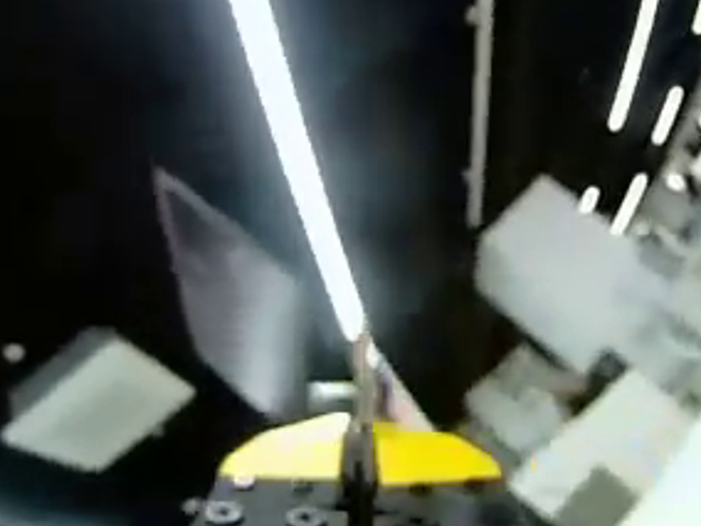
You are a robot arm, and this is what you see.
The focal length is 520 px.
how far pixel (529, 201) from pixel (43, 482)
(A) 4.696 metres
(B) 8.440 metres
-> (A) 4.696 metres
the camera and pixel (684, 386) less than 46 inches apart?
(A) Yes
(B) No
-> (B) No
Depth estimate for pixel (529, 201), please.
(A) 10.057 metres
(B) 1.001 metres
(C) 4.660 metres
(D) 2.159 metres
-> (C) 4.660 metres
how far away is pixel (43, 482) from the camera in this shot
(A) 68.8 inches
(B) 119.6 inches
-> (B) 119.6 inches
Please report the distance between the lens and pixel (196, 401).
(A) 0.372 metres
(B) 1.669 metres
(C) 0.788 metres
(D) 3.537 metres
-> (D) 3.537 metres
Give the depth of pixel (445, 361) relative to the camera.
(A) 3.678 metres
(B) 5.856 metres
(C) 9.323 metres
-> (B) 5.856 metres
